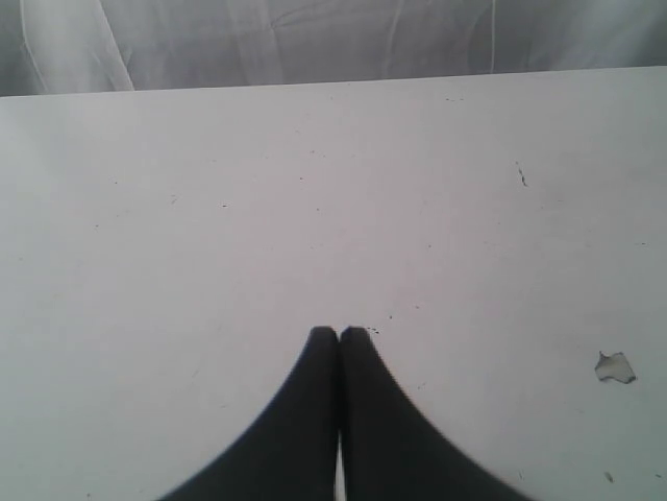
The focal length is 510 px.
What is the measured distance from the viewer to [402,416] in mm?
79

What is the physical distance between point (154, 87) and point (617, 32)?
2.183 ft

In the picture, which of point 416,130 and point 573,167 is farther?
point 416,130

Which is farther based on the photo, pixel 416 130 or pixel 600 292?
pixel 416 130

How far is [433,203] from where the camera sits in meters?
0.445

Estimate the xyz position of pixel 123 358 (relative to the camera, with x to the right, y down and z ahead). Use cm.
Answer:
(-13.4, 8.4, 33.2)

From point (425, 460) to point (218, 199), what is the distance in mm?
429

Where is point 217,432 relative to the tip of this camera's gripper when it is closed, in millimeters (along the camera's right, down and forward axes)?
(-65, 81, 164)

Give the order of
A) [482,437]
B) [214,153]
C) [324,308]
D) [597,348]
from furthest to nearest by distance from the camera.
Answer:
[214,153] > [324,308] > [597,348] > [482,437]

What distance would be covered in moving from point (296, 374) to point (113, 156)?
538mm

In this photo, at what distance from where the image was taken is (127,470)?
270 millimetres

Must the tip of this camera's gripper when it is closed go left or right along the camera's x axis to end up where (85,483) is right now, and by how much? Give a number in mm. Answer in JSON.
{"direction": "left", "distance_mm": 127}

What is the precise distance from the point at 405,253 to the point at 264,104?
343 millimetres

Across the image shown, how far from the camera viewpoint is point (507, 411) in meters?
0.280

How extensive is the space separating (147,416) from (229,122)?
397 millimetres

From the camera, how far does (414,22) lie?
71.8 centimetres

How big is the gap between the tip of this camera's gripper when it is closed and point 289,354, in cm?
21.1

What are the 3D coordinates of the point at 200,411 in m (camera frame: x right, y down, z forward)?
(-0.075, 0.105, 0.295)

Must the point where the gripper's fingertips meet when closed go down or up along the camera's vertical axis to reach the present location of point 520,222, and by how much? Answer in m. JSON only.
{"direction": "up", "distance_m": 0.035}

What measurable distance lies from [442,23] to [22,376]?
2.115 ft

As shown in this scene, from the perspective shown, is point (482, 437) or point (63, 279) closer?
point (482, 437)

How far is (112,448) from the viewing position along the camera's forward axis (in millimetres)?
280

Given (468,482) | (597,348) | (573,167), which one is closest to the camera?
(468,482)

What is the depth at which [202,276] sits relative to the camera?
0.390 meters

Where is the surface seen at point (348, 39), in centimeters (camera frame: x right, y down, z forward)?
(2.4, -26.9, 73.7)

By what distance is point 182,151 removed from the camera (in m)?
0.561

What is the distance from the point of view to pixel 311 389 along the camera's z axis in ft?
0.287
